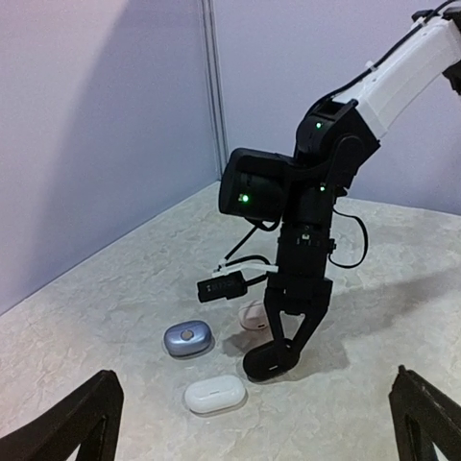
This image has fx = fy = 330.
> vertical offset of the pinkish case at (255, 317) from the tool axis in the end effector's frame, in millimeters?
down by 210
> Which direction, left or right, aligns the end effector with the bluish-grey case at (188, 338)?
left
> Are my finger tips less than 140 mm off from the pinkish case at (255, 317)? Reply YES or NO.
NO
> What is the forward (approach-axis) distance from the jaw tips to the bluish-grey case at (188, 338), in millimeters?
231
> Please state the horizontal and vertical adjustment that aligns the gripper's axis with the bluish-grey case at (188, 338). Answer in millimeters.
left by 84, down by 205
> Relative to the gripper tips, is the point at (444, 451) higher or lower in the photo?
lower
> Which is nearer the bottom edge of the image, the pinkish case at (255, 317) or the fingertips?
the fingertips
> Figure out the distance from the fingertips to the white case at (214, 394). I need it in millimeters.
259
